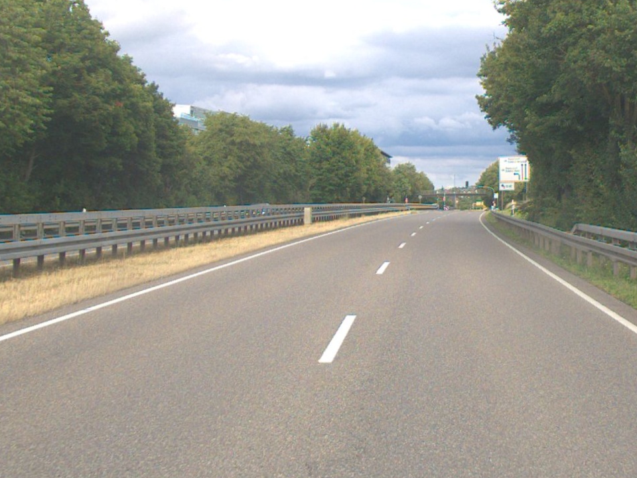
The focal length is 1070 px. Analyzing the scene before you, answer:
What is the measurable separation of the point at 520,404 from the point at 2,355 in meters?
5.26

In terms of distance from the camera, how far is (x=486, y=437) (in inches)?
271

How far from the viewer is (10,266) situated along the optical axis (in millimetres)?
24237

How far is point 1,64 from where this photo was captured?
1706 inches

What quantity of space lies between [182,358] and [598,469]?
517 centimetres

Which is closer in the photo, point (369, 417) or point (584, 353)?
point (369, 417)

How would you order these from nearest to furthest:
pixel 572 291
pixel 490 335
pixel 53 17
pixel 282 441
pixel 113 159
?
1. pixel 282 441
2. pixel 490 335
3. pixel 572 291
4. pixel 53 17
5. pixel 113 159

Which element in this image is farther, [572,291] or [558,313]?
[572,291]

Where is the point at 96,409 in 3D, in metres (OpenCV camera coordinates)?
(-1.57, 1.16, 7.95)

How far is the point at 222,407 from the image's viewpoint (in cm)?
800

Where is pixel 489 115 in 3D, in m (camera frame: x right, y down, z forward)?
(8.67, -5.95, 53.82)

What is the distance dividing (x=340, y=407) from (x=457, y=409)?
0.86 metres

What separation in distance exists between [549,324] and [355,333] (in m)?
2.49

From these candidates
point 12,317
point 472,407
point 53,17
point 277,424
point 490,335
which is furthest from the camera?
point 53,17

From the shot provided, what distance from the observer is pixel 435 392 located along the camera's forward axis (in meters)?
8.49

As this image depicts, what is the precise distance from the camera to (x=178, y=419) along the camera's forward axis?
7.55 m

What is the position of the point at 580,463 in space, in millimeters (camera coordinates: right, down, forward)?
(1525, 1247, 6161)

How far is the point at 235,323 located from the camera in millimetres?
13114

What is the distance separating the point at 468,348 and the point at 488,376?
1.66 meters

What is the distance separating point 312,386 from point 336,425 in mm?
1497

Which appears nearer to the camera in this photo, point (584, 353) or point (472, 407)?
point (472, 407)

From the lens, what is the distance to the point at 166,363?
33.2 ft

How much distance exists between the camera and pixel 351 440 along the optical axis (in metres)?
6.93
